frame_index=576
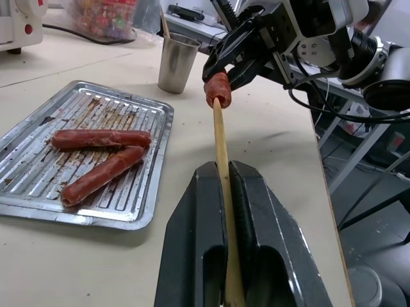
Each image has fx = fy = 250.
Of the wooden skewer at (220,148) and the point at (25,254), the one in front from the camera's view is the wooden skewer at (220,148).
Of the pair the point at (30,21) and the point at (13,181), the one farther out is the point at (30,21).
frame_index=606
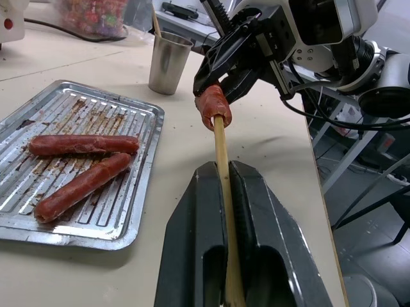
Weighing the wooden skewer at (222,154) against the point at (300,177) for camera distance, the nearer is the wooden skewer at (222,154).
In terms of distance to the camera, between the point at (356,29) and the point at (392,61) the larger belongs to the point at (392,61).
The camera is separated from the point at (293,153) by 393 mm.
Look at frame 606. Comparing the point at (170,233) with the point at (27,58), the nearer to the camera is the point at (170,233).
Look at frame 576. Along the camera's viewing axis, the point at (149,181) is 234 mm out.
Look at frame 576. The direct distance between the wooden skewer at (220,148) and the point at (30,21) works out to 400 mm.
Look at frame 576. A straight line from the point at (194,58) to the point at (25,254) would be 356 mm long.
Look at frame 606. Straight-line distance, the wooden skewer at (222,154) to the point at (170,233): 44 mm.
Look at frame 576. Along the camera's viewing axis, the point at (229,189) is 84 mm out.
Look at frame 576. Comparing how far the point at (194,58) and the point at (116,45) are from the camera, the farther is the point at (116,45).
